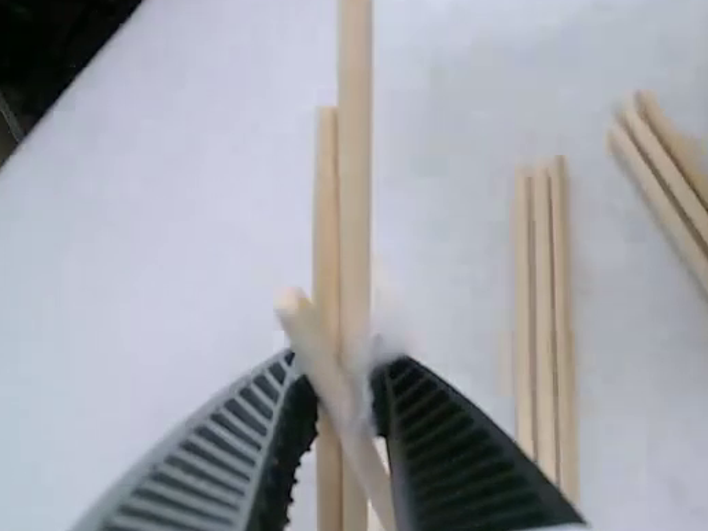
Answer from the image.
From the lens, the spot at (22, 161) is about 359 mm away.
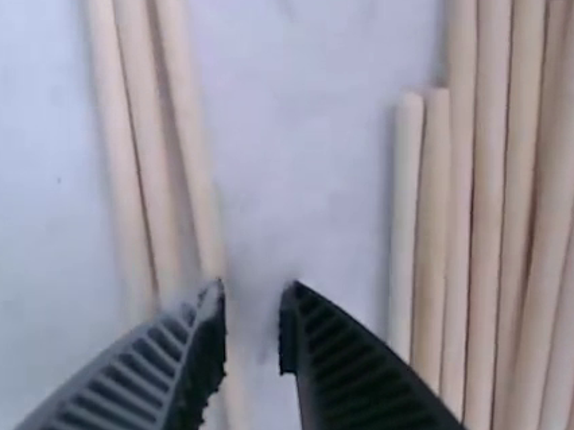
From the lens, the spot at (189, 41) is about 133 mm away.
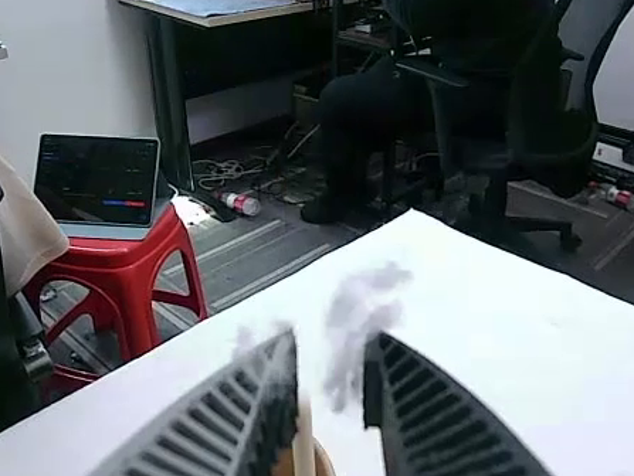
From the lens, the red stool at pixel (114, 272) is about 1071 mm away.
